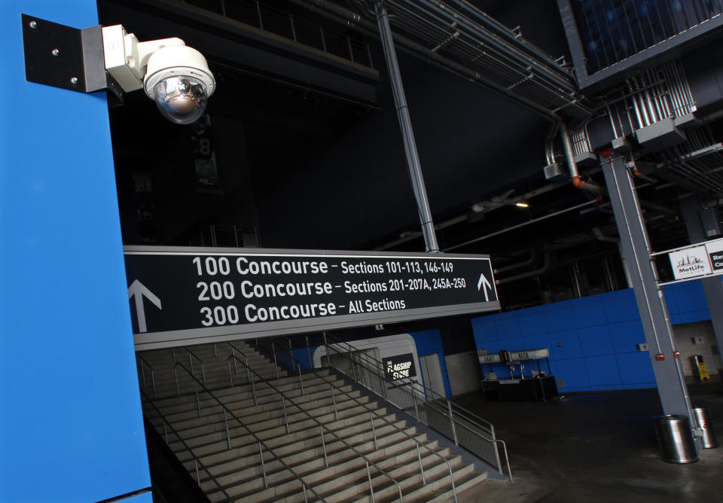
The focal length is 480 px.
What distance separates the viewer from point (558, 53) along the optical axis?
8.34m

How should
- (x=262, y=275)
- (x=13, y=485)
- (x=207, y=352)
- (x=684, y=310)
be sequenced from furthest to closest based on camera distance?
(x=684, y=310) → (x=207, y=352) → (x=262, y=275) → (x=13, y=485)

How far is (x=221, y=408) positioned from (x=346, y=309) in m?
7.60

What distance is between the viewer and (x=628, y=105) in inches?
305

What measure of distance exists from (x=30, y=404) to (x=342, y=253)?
184cm

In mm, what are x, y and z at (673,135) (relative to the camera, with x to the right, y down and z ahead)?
(4636, -1717, 7160)

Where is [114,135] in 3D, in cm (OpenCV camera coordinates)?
(-880, -413, 1720)

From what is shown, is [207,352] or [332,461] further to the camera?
[207,352]

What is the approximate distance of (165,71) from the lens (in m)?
1.83

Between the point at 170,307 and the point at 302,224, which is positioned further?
the point at 302,224

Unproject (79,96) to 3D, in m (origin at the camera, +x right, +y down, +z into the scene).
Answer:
(-0.97, -0.53, 1.66)

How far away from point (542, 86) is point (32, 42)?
6.86 meters

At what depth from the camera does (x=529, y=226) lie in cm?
1522

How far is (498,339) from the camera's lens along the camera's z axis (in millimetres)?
18859

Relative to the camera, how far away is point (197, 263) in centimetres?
223

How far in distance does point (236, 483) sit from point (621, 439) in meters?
7.64

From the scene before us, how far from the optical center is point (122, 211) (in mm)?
20969

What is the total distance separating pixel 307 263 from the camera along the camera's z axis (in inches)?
106

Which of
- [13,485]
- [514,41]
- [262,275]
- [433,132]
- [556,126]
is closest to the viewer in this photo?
[13,485]

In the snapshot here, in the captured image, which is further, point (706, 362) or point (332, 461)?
point (706, 362)

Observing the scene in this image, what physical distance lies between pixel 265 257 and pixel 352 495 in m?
6.71

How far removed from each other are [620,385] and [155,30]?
16353mm

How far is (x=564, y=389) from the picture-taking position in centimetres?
1725
